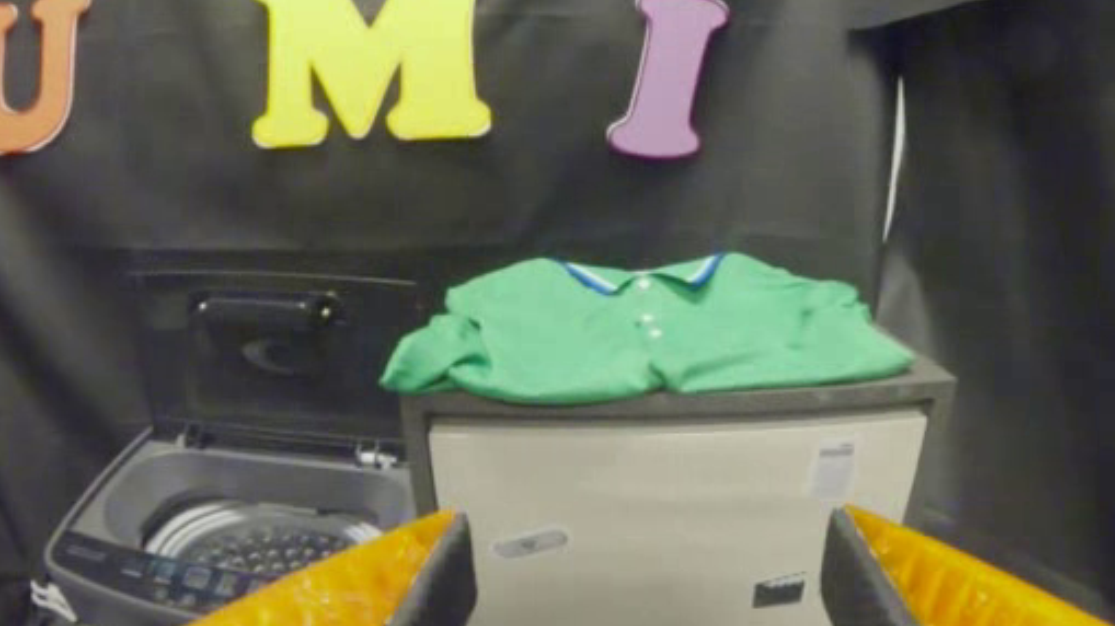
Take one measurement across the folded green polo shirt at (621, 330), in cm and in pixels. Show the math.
Actual size ≈ 35.9 cm
Edges: (402, 337), (873, 322)
Size in pixels = √((873 - 402)² + (337 - 322)²) = 471 px
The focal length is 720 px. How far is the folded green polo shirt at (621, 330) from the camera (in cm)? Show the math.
Distance from the camera = focal length · actual size / size in pixels = 720 · 35.9 / 471 = 54.9 cm
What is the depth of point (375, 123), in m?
0.977
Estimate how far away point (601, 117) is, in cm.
105.0
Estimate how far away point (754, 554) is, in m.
0.492
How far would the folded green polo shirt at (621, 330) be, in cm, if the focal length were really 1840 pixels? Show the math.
Distance from the camera = focal length · actual size / size in pixels = 1840 · 35.9 / 471 = 140.2 cm
